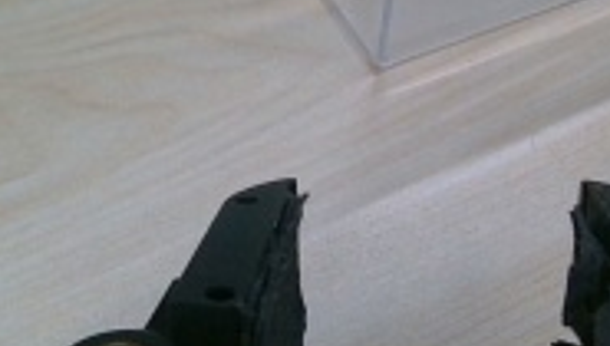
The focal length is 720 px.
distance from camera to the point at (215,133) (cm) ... 17.5
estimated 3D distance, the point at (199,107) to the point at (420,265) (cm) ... 6.7
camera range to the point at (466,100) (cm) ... 18.1
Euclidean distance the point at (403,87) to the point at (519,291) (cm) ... 6.1
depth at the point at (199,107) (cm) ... 18.0
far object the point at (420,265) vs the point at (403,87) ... point at (403,87)
